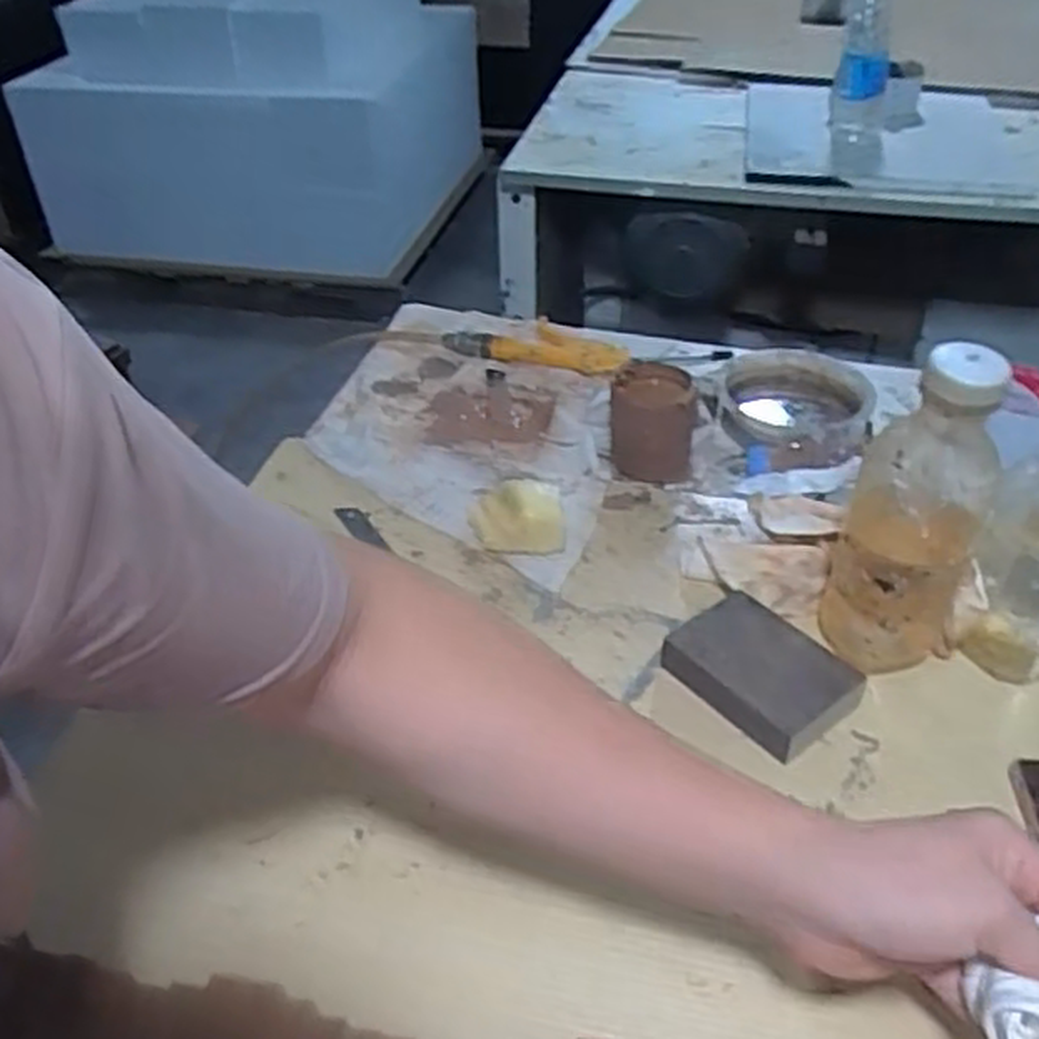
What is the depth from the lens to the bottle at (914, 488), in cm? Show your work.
Edges: (973, 342), (864, 674)
True span across the line of sight ≈ 19.5 cm
Apparent span = √((973 − 864)² + (674 − 342)²) = 349 px
Focal length ≈ 990 px
Depth = focal length × true span / apparent span = 990 × 19.5 / 349 = 55.3 cm
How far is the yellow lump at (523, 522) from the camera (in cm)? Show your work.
Edges: (469, 518), (565, 518)
True span across the line of sight ≈ 6.8 cm
Apparent span = 565 − 469 = 96 px
Depth = focal length × true span / apparent span = 990 × 6.8 / 96 = 70.1 cm
